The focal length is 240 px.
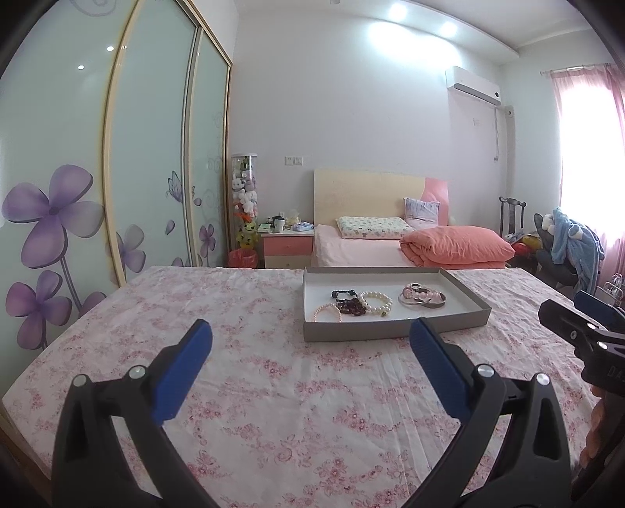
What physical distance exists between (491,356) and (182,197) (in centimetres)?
169.4

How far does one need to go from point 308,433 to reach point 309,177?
2.30m

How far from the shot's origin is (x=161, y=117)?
39.65 inches

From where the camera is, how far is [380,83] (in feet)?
6.53

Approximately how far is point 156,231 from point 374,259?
133.8 cm

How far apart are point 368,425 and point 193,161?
1784 mm

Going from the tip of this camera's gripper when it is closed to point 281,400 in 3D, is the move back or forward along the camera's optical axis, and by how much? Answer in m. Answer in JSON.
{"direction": "forward", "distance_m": 0.092}

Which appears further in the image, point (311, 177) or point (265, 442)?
point (311, 177)

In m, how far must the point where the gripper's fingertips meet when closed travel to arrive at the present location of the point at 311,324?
0.19

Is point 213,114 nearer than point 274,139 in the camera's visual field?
Yes

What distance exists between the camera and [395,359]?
0.28 meters

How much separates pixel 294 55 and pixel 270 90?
0.51 m

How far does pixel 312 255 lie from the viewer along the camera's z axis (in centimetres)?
203.8

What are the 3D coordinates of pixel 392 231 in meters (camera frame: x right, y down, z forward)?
(0.676, -0.197, 1.928)

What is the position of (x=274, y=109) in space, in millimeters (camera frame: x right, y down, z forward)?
(-365, -1443, 2054)

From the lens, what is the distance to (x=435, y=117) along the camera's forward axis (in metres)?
2.10

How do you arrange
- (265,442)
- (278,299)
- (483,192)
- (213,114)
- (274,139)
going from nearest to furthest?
(265,442) < (278,299) < (213,114) < (274,139) < (483,192)

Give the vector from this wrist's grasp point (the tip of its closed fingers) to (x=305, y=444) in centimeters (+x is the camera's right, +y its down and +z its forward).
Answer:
(-0.6, 14.0, 4.0)

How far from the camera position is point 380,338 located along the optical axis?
327 millimetres

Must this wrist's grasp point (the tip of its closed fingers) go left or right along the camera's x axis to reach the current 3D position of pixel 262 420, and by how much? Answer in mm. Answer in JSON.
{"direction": "left", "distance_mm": 49}

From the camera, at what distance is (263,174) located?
2.25 meters

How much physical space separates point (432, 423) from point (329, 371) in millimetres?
141

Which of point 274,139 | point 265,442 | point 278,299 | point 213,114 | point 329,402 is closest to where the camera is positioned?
point 265,442

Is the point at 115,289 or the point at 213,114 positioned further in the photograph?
the point at 213,114

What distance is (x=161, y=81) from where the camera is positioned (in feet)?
2.92

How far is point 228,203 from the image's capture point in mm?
2311

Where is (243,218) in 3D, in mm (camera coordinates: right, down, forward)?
(-636, -346, 2185)
